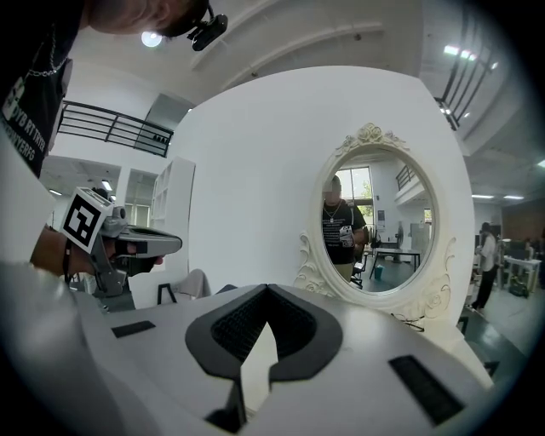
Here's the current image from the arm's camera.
Along the optical axis, the point at (155, 171) is offset behind the point at (202, 275) by 1297 mm.
Between the point at (212, 117) and the point at (289, 312), the one lying at greater depth is the point at (212, 117).
The depth of the point at (169, 274) is 1004 mm.
The point at (358, 301) appears at a camera distance of 370 mm.
The point at (261, 109) is at a depth of 757 mm.
